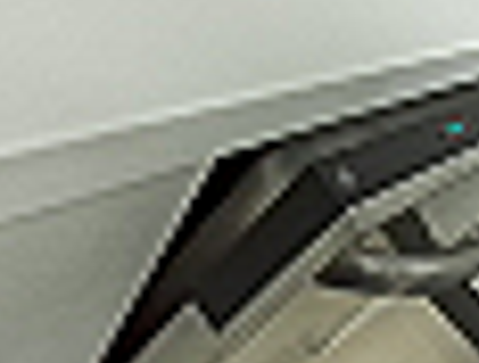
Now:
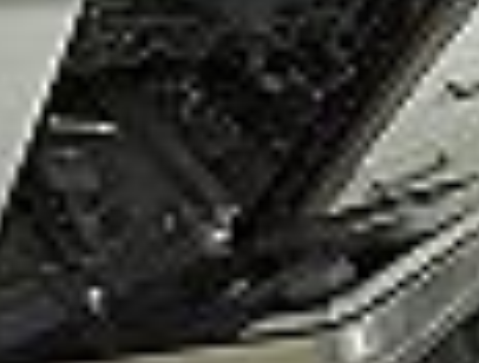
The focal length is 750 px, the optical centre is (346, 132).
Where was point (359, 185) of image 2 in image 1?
hidden
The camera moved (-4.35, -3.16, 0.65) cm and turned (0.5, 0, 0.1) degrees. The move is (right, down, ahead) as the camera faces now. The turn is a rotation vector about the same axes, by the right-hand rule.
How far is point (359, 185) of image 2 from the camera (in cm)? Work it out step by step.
Match in image 1: hidden, so can't triangulate
Depth ≈ 126.2 cm
